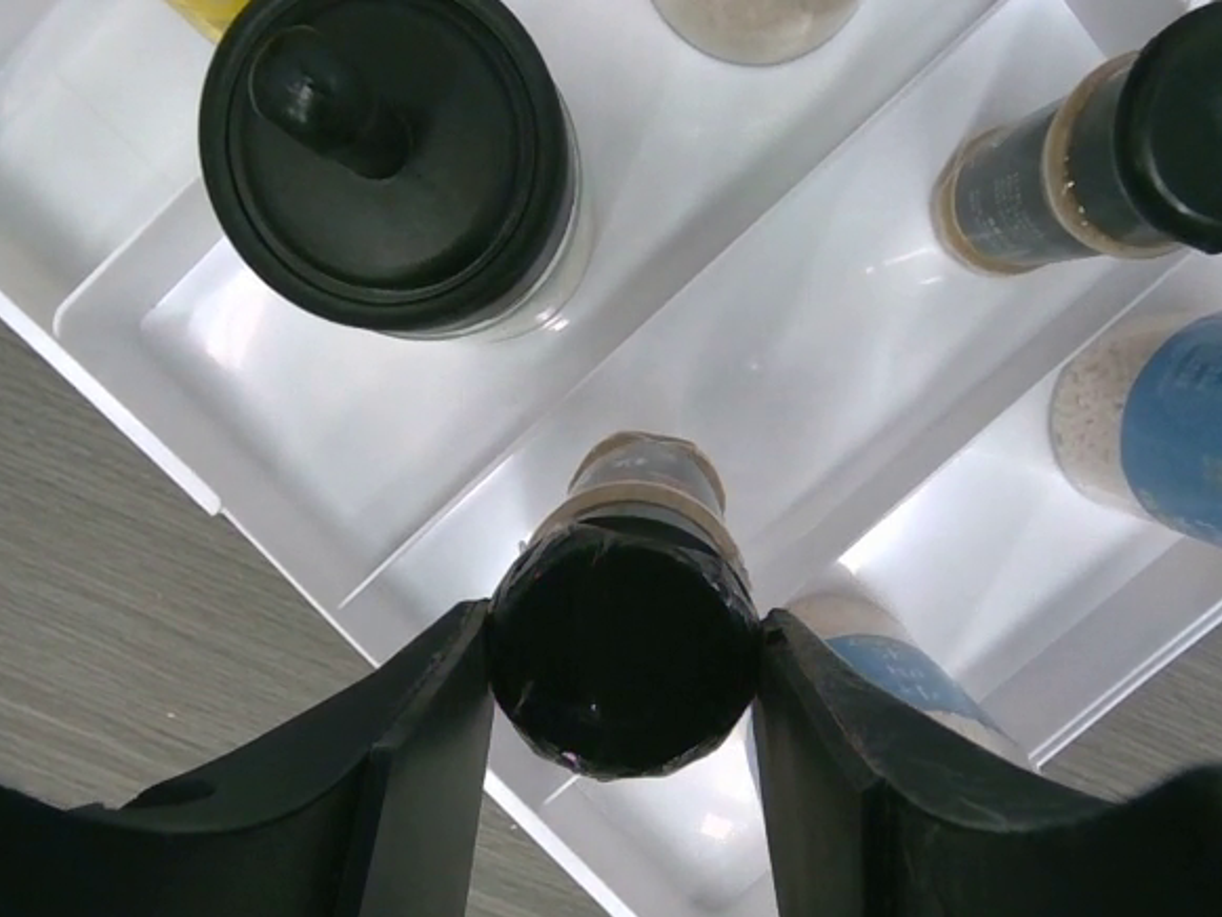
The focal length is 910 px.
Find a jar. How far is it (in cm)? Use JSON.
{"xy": [1189, 146], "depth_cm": 15.6}
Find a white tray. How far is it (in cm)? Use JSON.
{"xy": [781, 335], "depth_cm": 26.6}
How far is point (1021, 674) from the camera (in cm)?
28.5
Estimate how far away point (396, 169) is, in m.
0.147
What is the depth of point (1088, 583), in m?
0.281
